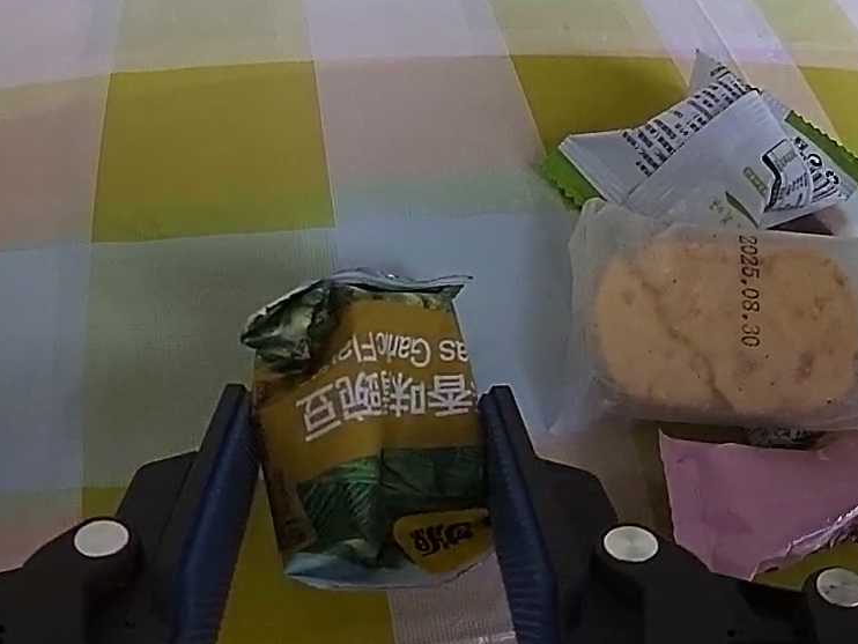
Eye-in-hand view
<question>If the green packet near x=363, y=389 started tipping sideways toward the white-green packet near x=723, y=158, which side of the green packet near x=363, y=389, right or left as the camera sees it, would need a brace?</question>
<answer>right</answer>
<question>Viewing this photo the right way up, on which side of the green packet near x=363, y=389 does the white-green packet near x=723, y=158 appear: left or right?</question>
<answer>right</answer>
<question>If a scanner read this picture from top to bottom, which of the green packet near x=363, y=389 or the smaller pink packet near x=748, y=509 would get scanned first?</question>
<answer>the green packet</answer>
